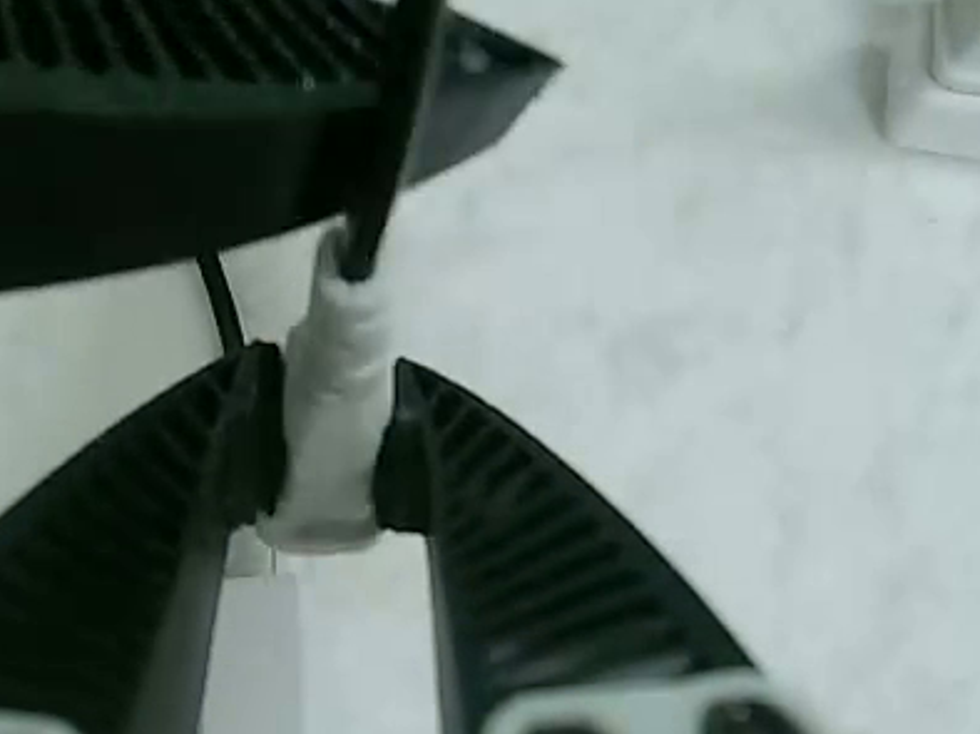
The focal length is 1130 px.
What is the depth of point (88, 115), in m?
0.075
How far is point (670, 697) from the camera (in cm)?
7.8
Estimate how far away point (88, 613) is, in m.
0.089
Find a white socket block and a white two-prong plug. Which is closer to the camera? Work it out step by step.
White socket block: at (254, 673), depth ≈ 21.1 cm
White two-prong plug: at (329, 376), depth ≈ 11.7 cm
Depths: 11.7 < 21.1
Answer: white two-prong plug
